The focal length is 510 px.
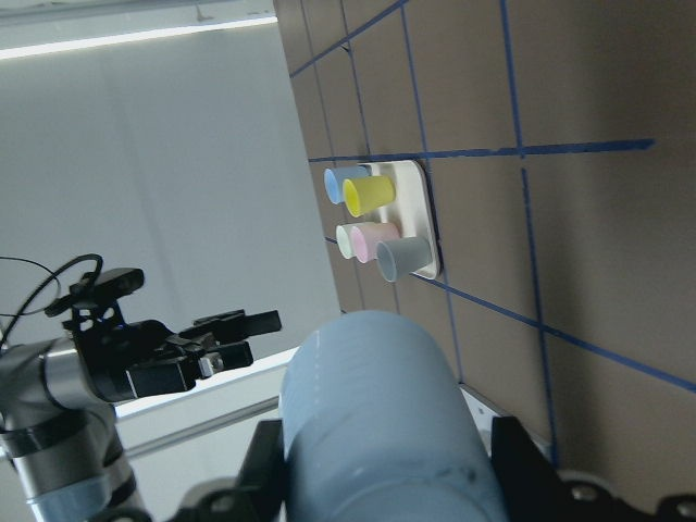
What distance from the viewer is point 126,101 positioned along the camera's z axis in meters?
2.287

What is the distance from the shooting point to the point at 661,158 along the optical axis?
45.8 cm

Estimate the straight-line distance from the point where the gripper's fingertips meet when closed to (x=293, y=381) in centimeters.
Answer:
3.7

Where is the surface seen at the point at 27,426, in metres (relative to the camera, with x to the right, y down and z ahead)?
(-0.316, 0.162, 0.492)

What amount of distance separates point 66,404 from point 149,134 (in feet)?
6.865

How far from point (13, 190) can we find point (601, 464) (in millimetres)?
2418

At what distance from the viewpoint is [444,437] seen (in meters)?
0.127

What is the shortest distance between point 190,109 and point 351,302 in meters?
1.444

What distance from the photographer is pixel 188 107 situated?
7.823 feet

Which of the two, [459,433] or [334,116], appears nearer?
[459,433]

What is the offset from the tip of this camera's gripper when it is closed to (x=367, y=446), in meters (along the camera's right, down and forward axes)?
(-0.008, -0.012, -0.037)

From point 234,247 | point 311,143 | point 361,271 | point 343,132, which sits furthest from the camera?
point 234,247

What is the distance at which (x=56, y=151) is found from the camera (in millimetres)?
2216

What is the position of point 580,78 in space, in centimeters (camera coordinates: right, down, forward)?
(23.6, -18.8, 51.9)

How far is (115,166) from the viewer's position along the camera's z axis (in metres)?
2.312

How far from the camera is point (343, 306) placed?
62.45 inches

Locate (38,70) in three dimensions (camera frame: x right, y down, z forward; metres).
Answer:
(-1.332, -0.817, 2.149)

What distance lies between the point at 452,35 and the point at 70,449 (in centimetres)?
68.6

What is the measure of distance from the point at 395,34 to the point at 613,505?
0.855 metres

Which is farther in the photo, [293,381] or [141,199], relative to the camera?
[141,199]

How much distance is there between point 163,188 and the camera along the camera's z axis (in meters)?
2.399

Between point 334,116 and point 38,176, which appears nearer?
point 334,116

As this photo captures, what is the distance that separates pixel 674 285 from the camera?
18.95 inches

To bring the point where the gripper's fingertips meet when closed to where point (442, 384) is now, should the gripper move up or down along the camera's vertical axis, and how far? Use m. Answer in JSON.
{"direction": "up", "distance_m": 0.019}

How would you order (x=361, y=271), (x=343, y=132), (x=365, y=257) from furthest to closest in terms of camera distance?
1. (x=361, y=271)
2. (x=343, y=132)
3. (x=365, y=257)

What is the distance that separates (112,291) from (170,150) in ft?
6.744

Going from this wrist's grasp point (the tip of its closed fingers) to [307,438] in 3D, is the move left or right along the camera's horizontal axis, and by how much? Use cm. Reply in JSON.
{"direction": "left", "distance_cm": 2.3}
